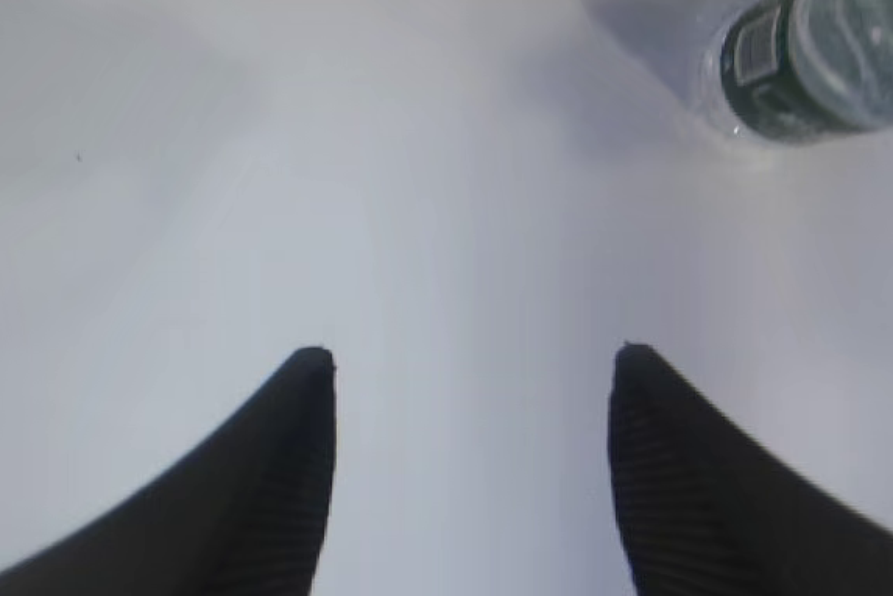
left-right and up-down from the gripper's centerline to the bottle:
4 inches to the right and 1 inch up
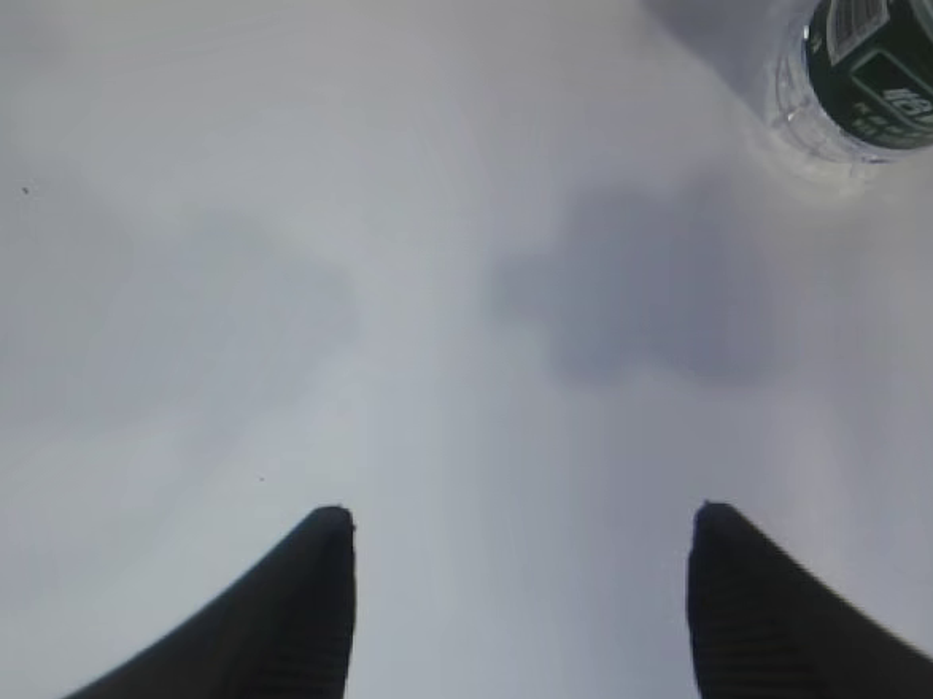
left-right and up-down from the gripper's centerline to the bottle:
4 inches to the right and 3 inches up
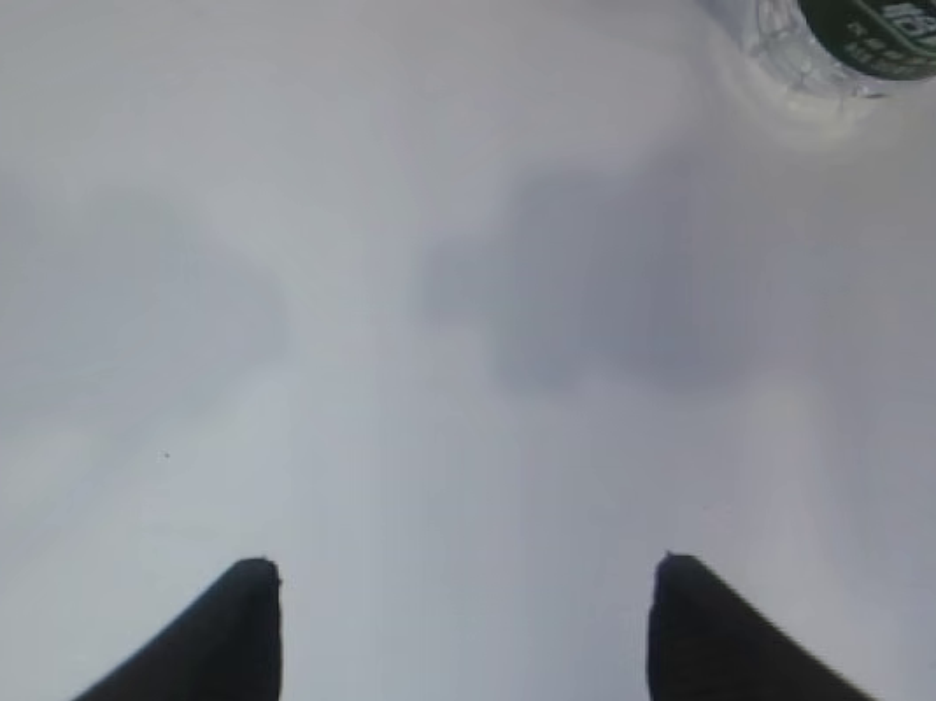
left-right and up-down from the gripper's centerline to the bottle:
4 inches to the right and 3 inches up
